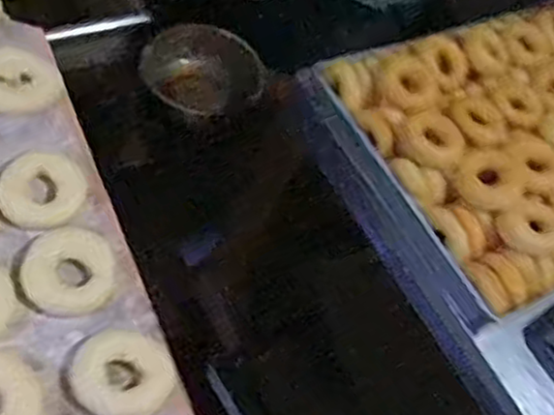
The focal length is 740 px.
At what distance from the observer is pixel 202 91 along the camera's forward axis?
1227 millimetres

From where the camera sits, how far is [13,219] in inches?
23.41

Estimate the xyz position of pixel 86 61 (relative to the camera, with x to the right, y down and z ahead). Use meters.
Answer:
(-0.294, -0.227, 1.171)

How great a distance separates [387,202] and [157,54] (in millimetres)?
496

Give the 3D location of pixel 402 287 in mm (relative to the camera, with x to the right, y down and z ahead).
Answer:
(148, 95, 865)

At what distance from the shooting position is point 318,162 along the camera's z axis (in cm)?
94.0

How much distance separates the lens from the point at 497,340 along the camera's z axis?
2.614 ft

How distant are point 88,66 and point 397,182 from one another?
0.585 meters

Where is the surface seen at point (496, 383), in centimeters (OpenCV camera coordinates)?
(24.2, 19.4, 80.0)

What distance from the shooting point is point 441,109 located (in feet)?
2.823

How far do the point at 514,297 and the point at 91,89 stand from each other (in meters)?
0.746

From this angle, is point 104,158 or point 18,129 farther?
point 104,158

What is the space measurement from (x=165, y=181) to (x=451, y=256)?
1.923 ft

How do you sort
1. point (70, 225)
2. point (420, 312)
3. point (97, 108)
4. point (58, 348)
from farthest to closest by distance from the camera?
1. point (97, 108)
2. point (420, 312)
3. point (70, 225)
4. point (58, 348)

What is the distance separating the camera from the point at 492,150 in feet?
2.829

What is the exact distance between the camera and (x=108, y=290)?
1.909 feet

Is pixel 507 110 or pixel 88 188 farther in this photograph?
pixel 507 110

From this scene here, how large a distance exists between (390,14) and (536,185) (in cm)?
42.5

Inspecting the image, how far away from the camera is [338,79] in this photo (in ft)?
2.866

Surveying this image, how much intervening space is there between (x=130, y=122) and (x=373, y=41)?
1.357 feet

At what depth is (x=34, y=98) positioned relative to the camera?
657 millimetres

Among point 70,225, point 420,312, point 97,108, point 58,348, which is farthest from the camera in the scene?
point 97,108

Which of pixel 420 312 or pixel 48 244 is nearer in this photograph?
pixel 48 244
